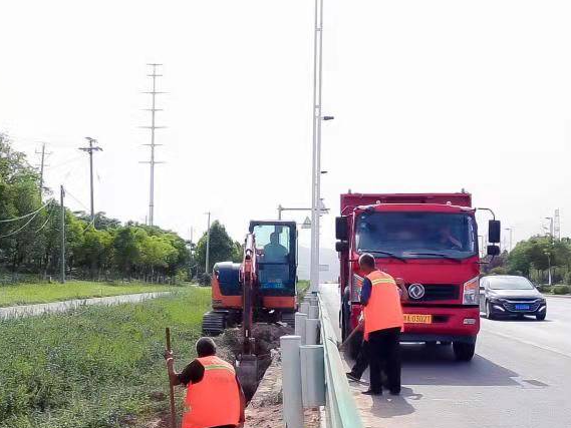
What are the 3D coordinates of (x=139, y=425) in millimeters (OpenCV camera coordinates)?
(-2125, 3093, 11606)

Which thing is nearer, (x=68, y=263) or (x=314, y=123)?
(x=314, y=123)

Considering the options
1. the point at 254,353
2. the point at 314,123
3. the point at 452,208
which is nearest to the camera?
the point at 452,208

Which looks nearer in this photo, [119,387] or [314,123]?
[119,387]

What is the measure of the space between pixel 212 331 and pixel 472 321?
10093 mm

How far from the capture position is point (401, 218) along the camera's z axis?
13.7 meters

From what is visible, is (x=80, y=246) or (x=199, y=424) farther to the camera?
(x=80, y=246)

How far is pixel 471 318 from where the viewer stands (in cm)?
1313

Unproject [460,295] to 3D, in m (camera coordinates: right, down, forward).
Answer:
(2.85, 1.33, 13.16)

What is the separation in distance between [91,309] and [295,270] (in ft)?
23.3

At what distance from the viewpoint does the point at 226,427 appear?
782 centimetres

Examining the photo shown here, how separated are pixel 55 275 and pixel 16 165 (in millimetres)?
10998

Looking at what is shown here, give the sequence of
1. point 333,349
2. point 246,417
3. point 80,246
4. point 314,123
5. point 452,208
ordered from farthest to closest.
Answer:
point 80,246, point 314,123, point 452,208, point 246,417, point 333,349

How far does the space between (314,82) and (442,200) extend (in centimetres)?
1775

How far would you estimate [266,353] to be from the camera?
20874 millimetres

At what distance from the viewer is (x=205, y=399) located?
307 inches

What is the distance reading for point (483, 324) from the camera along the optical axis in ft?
80.8

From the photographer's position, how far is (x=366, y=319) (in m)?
10.2

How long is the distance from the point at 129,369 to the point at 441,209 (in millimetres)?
6402

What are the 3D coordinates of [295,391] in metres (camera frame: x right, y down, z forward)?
(0.09, 1.60, 7.19)

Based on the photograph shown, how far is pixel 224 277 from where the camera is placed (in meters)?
22.1

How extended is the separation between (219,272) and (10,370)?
10224 mm

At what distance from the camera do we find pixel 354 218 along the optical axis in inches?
555
